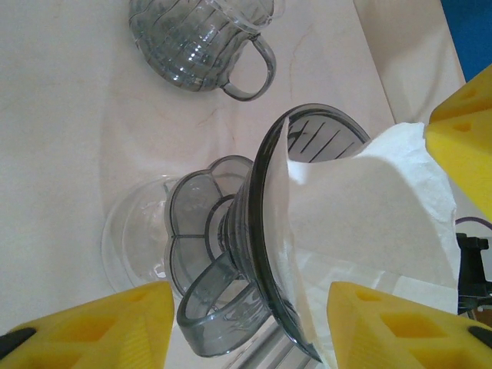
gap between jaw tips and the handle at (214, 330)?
Estimated at 0.6 inches.
